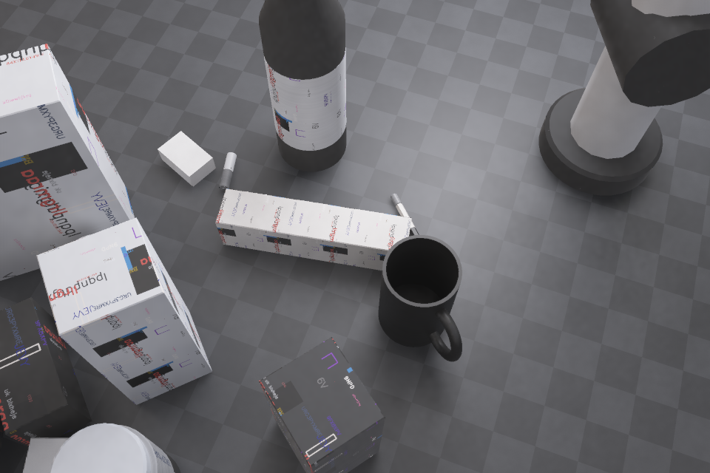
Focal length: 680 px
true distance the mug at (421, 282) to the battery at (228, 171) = 240 millimetres
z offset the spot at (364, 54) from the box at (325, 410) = 332 millimetres
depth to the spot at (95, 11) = 855 millimetres
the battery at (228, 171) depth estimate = 732 millimetres
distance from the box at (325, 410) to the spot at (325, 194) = 294 millimetres
